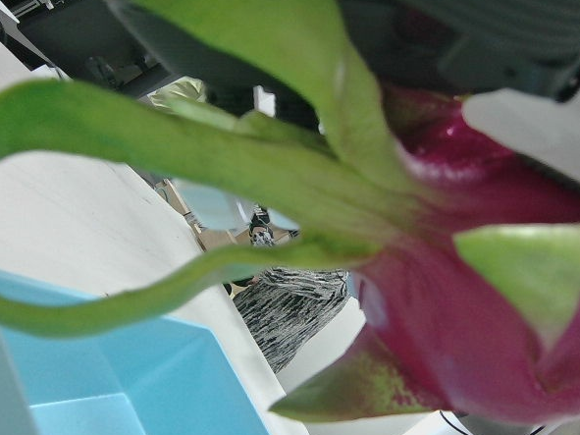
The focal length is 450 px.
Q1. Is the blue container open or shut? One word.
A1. Open

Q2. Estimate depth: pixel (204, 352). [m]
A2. 0.457 m.

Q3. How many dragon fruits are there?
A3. One

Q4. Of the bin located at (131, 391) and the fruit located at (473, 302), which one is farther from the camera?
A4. The bin.

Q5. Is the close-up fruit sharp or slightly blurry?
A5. Slightly blurry

